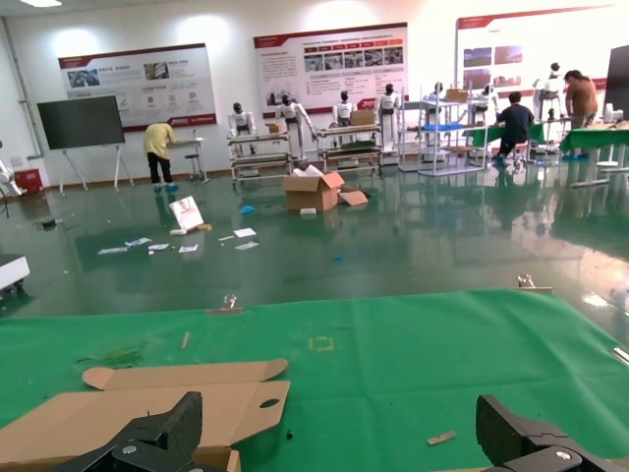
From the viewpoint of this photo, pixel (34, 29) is 5.99 meters away.
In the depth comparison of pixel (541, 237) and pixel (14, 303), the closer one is pixel (14, 303).
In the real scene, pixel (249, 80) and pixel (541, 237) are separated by 5.15 meters, point to point.
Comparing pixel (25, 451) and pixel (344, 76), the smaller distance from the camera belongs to pixel (25, 451).
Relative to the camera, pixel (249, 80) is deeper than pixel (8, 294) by 3.57 meters.
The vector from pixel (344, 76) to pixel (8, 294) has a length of 5.45 meters.
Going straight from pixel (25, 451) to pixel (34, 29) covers 7.79 meters.
